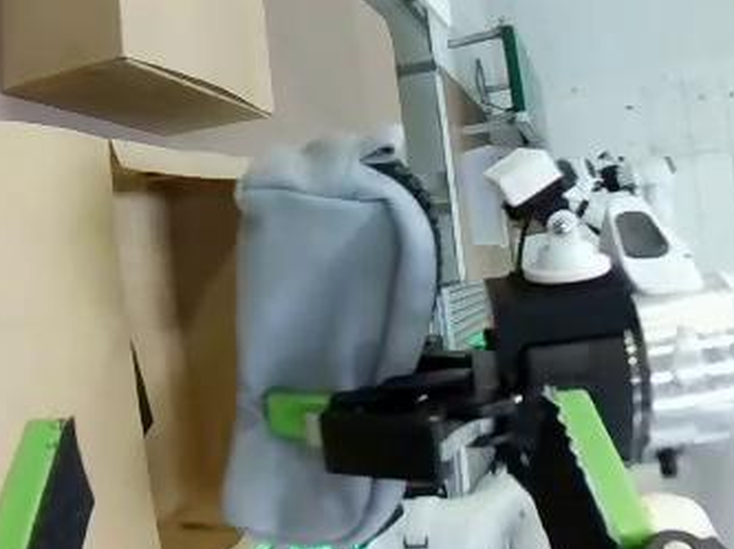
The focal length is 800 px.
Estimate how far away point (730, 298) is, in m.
0.328
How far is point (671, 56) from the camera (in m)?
3.250
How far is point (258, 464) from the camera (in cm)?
38.2
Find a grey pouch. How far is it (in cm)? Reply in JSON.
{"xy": [338, 248], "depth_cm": 34.5}
